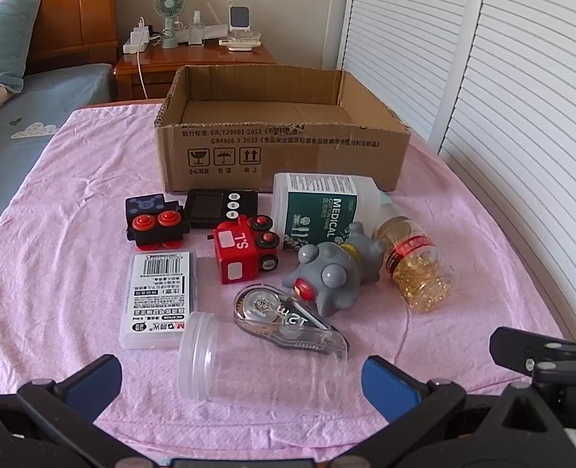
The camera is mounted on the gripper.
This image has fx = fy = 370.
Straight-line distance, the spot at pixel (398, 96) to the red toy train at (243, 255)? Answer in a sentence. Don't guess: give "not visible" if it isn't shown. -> Between the spot at pixel (398, 96) and the red toy train at (243, 255), the distance is 92.6 cm.
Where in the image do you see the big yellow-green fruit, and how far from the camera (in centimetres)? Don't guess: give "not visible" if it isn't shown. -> not visible
